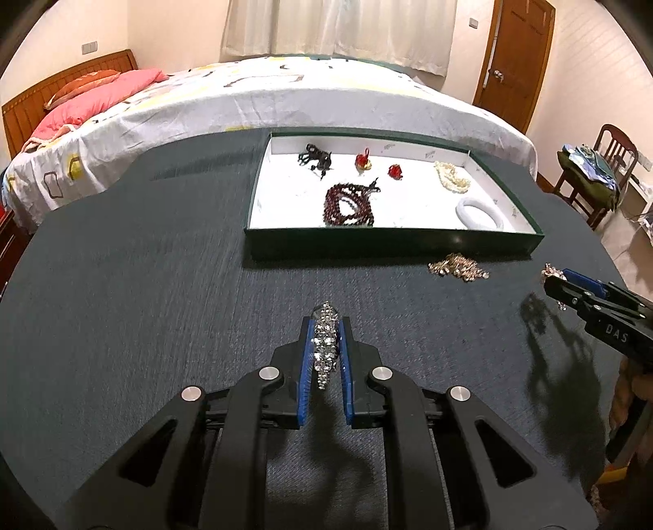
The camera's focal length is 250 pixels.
closer one (the point at [225, 258], the point at [314, 135])	point at [225, 258]
distance camera to the point at [431, 277] (centimeters)	20.7
the silver rhinestone brooch @ [325, 347] distance from viewpoint (centimeters)	11.4
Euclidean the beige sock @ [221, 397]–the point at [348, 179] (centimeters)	Not in view.
the dark cloth @ [143, 285] camera range (centimeters)	17.8
direct distance the white cover @ [286, 102]–the point at [223, 263] (centimeters)	41.5
white floor in view	Yep.
